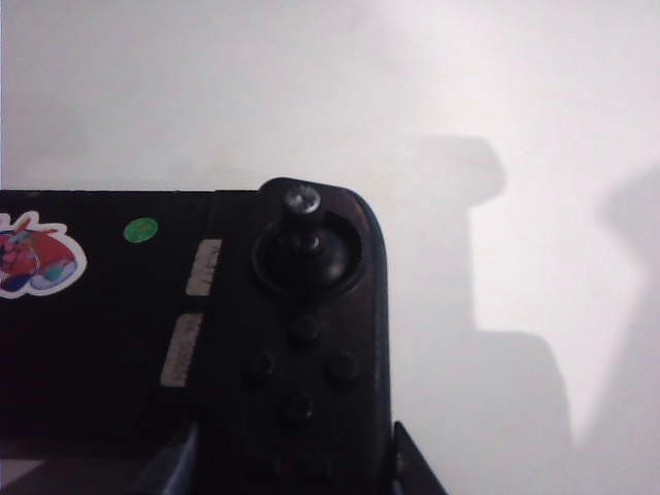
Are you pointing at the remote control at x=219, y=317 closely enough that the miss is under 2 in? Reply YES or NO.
YES
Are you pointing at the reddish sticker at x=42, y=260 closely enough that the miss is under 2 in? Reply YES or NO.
NO
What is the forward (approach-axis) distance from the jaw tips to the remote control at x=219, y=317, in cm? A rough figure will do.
2
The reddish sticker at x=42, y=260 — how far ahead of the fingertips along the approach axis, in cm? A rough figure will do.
5
